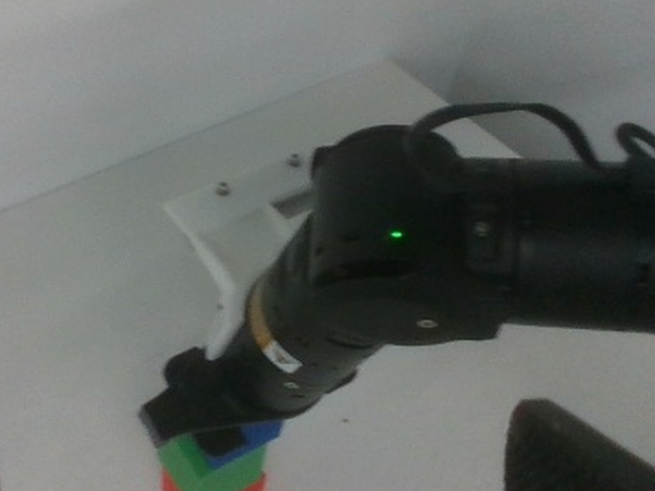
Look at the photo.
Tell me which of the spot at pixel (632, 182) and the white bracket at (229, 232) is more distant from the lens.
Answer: The white bracket at (229, 232) is deeper.
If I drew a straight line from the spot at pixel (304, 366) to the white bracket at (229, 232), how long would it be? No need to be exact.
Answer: Roughly 9 centimeters.
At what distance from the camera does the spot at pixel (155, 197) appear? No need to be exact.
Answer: I'd say 78 centimeters.
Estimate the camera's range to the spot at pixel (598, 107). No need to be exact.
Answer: Approximately 99 centimeters.
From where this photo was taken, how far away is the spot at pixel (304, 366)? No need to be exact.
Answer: Somewhere near 34 centimeters.
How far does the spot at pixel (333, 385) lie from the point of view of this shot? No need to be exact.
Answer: It's roughly 37 centimeters from the lens.
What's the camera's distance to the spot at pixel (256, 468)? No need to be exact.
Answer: Estimated at 51 centimeters.
